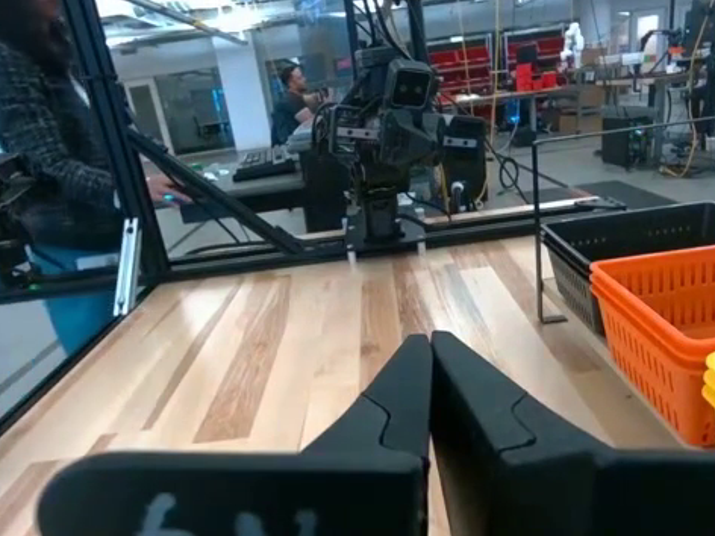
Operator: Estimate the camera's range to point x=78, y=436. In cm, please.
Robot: Looks like 42.8 cm.
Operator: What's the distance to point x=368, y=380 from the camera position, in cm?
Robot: Roughly 43.2 cm from the viewpoint.
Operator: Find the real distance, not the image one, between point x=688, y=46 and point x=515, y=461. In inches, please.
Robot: 195.3 in or so.
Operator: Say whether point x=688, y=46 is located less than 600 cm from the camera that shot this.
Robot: Yep.
